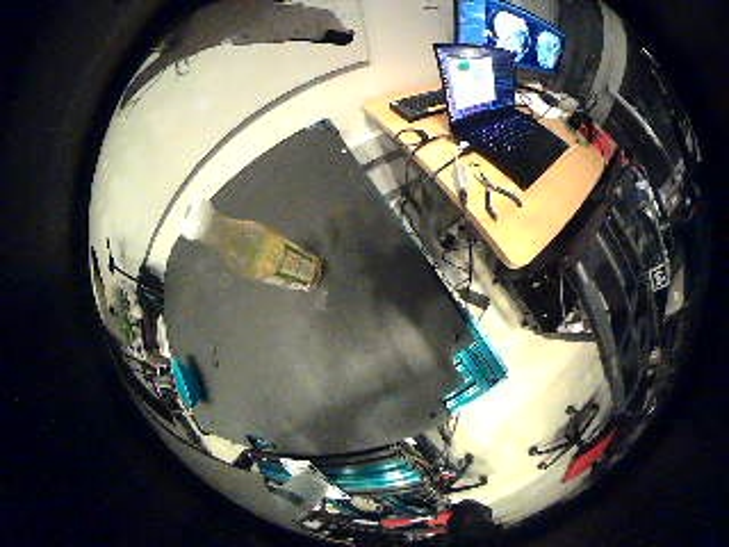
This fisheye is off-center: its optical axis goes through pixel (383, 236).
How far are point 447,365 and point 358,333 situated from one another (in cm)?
14.0

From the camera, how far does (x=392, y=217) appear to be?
0.318 metres

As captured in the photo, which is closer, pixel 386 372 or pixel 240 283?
pixel 386 372

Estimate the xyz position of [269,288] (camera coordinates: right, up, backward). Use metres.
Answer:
(-0.245, -0.111, -0.292)

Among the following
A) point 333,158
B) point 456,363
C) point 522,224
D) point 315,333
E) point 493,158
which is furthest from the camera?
point 333,158

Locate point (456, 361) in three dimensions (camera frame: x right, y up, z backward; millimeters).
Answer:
(91, -184, -205)

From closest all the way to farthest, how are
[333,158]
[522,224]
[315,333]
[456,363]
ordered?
[456,363]
[315,333]
[522,224]
[333,158]

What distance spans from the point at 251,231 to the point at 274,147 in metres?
0.592

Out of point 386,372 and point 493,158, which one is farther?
point 493,158

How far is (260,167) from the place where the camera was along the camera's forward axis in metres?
0.499

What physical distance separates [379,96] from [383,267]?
692 mm

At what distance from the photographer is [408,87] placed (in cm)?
61.6

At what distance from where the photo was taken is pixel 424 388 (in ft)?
0.631

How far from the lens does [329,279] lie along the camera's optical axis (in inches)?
11.20

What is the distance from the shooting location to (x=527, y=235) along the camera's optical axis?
0.915ft

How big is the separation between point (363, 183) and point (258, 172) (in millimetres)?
435

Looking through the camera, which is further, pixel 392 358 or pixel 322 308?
pixel 322 308

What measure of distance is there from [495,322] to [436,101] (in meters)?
1.093

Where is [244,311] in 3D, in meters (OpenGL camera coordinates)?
(-0.313, -0.165, -0.274)

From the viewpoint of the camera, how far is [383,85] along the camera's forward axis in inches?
22.57

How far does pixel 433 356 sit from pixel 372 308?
0.382 ft

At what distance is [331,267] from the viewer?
29.3 centimetres

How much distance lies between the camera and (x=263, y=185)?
1.450ft
